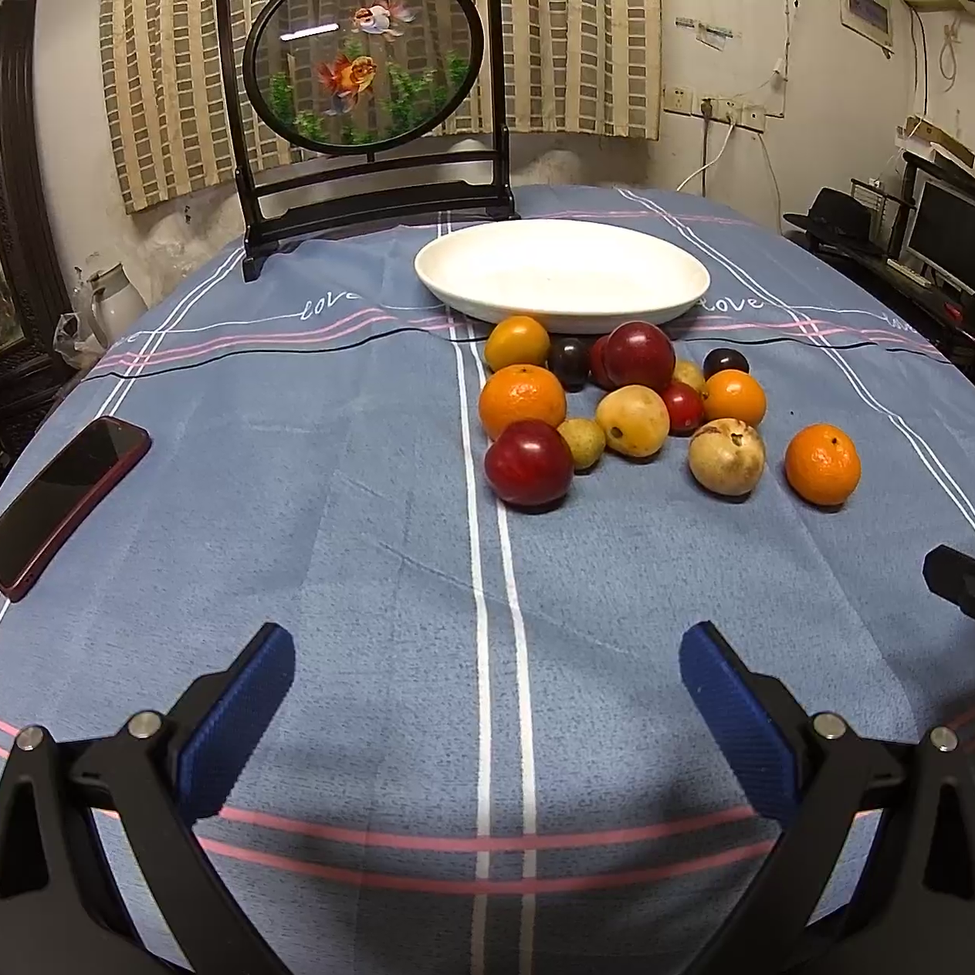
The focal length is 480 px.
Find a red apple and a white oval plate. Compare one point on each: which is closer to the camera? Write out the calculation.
Red apple: at (530, 468), depth ≈ 19.9 cm
White oval plate: at (577, 276), depth ≈ 40.1 cm
Compare the depths: 19.9 < 40.1
Answer: red apple
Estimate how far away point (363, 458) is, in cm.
24.3
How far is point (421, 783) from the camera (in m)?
0.125
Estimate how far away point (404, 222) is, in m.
0.582
